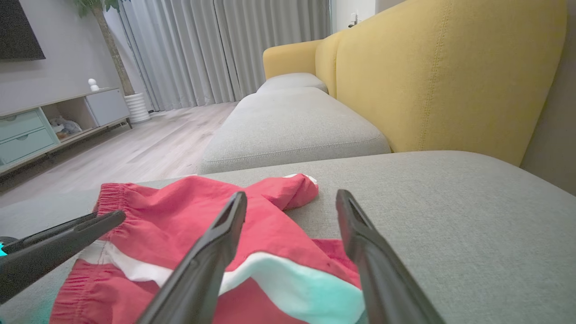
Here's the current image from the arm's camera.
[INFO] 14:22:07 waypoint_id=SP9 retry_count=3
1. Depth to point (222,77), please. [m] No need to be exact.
3.4
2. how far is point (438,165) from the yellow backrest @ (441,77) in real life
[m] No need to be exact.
0.2
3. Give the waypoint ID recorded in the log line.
The waypoint ID is SP9.
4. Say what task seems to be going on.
The gripper seems to be handling a piece of clothing on a sofa.
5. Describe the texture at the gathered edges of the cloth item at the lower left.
Ribbed, with elastic-like gathers
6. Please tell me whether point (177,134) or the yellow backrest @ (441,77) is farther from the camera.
point (177,134)
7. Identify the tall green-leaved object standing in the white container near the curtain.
It is a potted plant with a tall trunk.
